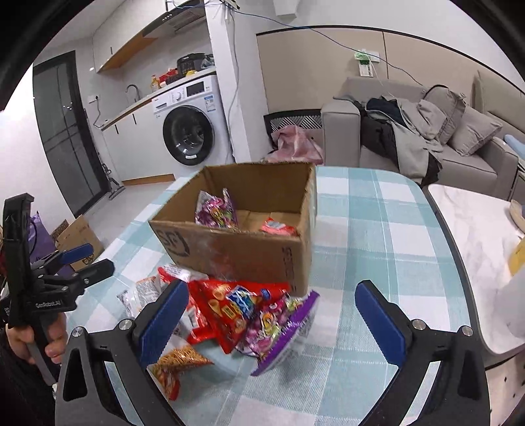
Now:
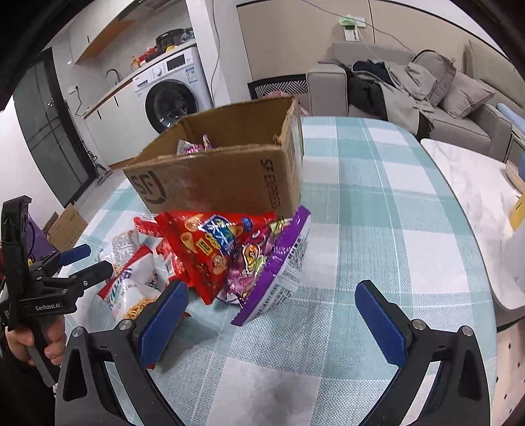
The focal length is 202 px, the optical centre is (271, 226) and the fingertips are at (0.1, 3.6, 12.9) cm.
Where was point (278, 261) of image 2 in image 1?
[290, 332]
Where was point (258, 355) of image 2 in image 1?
[267, 396]
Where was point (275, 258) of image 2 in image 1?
[288, 329]
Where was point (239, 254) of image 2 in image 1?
[256, 317]
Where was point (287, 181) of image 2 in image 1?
[302, 263]
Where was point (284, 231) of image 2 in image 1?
[297, 309]
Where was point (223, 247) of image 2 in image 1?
[245, 313]
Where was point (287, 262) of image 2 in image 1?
[297, 333]
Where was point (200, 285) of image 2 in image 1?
[221, 338]
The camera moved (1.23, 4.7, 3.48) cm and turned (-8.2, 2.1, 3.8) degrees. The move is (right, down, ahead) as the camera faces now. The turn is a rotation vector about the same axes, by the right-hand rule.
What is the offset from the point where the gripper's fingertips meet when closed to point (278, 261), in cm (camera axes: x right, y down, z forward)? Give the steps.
Match in image 1: (290, 332)
Lens distortion: too large to triangulate
Estimated depth ≈ 14.8 cm
Right of the camera = (x − centre x) × depth ÷ focal length = (278 − 271) × 14.8 ÷ 202 = 0.5 cm
Down from the camera = (y − centre y) × depth ÷ focal length = (261 − 226) × 14.8 ÷ 202 = 2.6 cm
Offset = (right, down, depth) − fingertips = (0.5, 2.6, 14.8) − (0.1, 3.6, 12.9) = (0.4, -1.0, 1.9) cm
Between the fingers? no
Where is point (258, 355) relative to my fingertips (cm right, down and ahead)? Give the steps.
Match in image 1: (267, 396)
Lens distortion: too large to triangulate
Estimated depth ≈ 15.2 cm
Right of the camera ≈ -1.2 cm
Down from the camera ≈ 11.4 cm
Offset = (right, down, depth) − fingertips = (-1.2, 11.4, 15.2) − (0.1, 3.6, 12.9) = (-1.3, 7.8, 2.3) cm
Between the fingers? no
